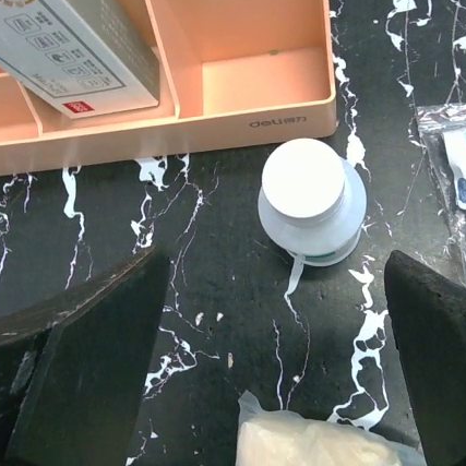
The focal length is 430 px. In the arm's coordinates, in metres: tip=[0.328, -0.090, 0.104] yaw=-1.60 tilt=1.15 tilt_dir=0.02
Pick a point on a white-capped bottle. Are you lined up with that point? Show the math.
White-capped bottle: pixel (312, 199)
Where the gripper would land if lowered straight down: (296, 286)
Offset right in the picture: about 0.014 m
Offset up in the picture: about 0.019 m
Picture right, in the arm's axes = (cos(yaw), sin(yaw)) = (cos(-1.60), sin(-1.60)) = (-0.029, -1.000)
Picture up, in the arm's axes = (-sin(yaw), cos(yaw)) = (1.000, -0.029)
Move = offset right * picture right + offset up * picture up = 0.014 * (-0.029, -1.000) + 0.019 * (1.000, -0.029) = (0.019, -0.015) m
Goal = tip + move = (0.328, -0.090) + (0.019, -0.015) = (0.347, -0.105) m
Distance to move = sqrt(0.019^2 + (-0.015)^2) = 0.024 m
Lined up (within 0.02 m)? 0.024 >= 0.02, so no
